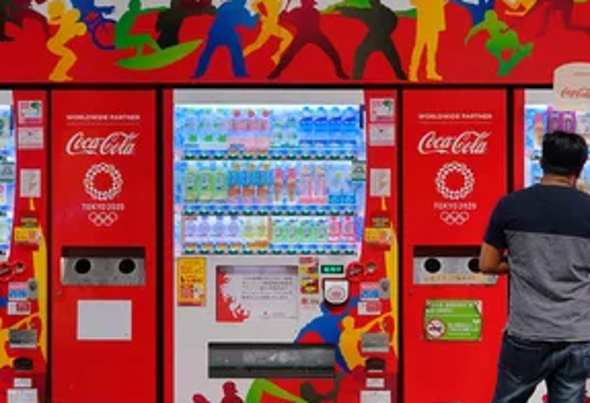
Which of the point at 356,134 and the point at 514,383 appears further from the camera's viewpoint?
the point at 356,134

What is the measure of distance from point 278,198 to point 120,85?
122 cm

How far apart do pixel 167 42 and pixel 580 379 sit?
330 centimetres

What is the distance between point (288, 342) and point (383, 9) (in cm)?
217

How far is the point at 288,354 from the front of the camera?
286 inches

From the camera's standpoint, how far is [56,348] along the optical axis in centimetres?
733

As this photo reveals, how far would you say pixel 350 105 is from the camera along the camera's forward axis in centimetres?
718

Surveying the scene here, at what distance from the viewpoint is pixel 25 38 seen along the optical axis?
7.32 m

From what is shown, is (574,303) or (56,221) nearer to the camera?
(574,303)

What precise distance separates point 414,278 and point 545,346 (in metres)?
1.55

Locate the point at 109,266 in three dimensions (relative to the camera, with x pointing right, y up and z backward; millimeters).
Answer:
(-1160, -408, -7325)

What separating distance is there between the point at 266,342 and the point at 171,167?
125 cm

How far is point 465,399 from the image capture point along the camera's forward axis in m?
7.17

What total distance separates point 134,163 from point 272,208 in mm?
906

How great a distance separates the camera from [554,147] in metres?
5.77

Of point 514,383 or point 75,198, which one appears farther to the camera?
point 75,198

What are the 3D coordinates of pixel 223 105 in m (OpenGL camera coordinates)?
(-0.45, 0.60, -7.25)

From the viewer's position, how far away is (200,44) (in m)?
7.24

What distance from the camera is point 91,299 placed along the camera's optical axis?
24.0 feet

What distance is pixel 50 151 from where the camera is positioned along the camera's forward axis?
24.1 ft

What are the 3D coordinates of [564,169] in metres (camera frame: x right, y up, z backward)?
(1.38, 0.16, -5.80)
